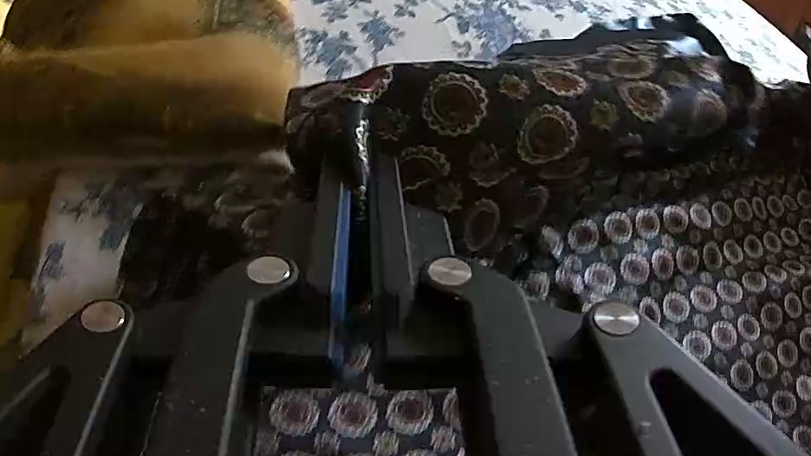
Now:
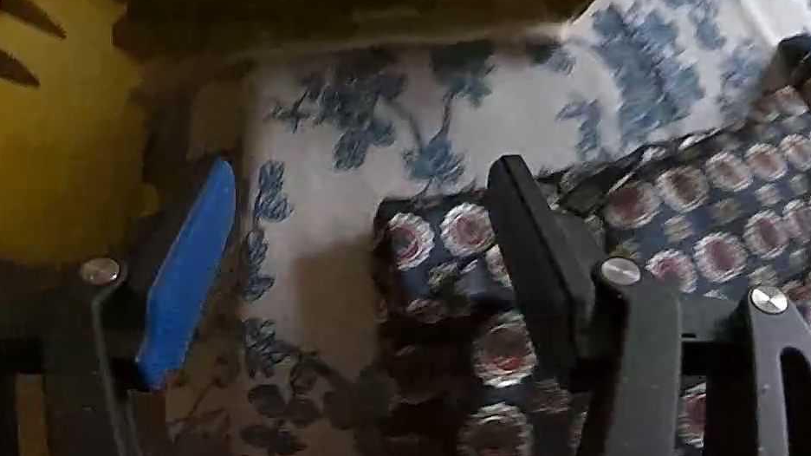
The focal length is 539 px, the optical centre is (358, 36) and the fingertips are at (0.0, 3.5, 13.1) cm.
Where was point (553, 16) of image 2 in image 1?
[274, 145]
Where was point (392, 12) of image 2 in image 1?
[147, 141]
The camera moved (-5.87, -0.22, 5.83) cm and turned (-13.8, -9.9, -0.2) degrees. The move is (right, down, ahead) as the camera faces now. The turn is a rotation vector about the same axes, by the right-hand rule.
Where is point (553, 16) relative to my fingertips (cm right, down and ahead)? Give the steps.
Same point in image 1: (274, 145)
Lens distortion: small
With the camera's turn undone = (274, 145) rotated by (13.8, 9.9, 0.2) degrees = (369, 13)
Shift in x = 369 − 553 = -184 px
Pixels from centre = 369 − 358 = 11 px
Depth = (focal length × move right − pixels from centre × move ahead) ÷ shift = (539 × (-5.87) − 11 × 5.83) ÷ (-184) = (-3163.93 − 64.13) ÷ (-184) = -3228.06 ÷ (-184) = 17.5 cm
Right of the camera ≈ 6.6 cm
Down from the camera ≈ -0.7 cm
Offset = (right, down, depth) − fingertips = (6.6, -0.7, 17.5) − (0.0, 3.5, 13.1) = (6.6, -4.2, 4.4) cm
Would closing now pinch that exact spot? no
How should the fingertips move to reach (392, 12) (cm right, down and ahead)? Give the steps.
Same point in image 1: (147, 141)
Lens distortion: too large to triangulate
Depth ≈ 15.8 cm
Right of the camera = (x − centre x) × depth ÷ focal length = (392 − 358) × 15.8 ÷ 539 = 1.0 cm
Down from the camera = (y − centre y) × depth ÷ focal length = (12 − 36) × 15.8 ÷ 539 = -0.7 cm
Offset = (right, down, depth) − fingertips = (1.0, -0.7, 15.8) − (0.0, 3.5, 13.1) = (1.0, -4.2, 2.7) cm
Would closing now pinch that exact spot? no
